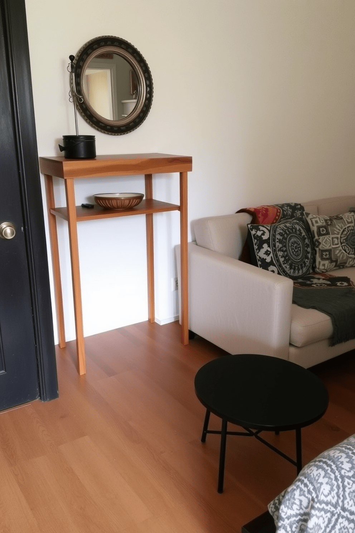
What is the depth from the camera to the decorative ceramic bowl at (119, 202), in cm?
245.3
